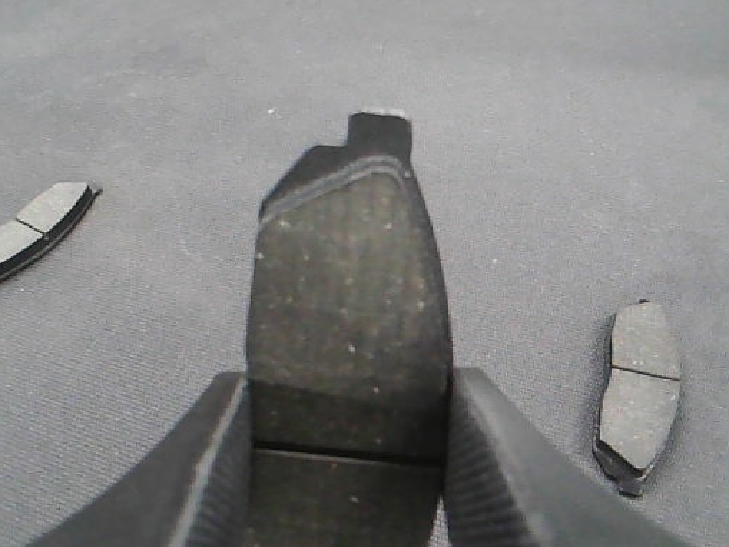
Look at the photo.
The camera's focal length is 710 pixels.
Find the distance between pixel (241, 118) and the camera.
About 54.0 cm.
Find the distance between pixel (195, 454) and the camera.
About 8.9 cm.
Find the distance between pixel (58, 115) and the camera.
About 55.2 cm.
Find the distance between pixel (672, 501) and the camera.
About 33.2 cm.
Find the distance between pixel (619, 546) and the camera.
About 7.4 cm.
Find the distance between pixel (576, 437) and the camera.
About 35.3 cm.
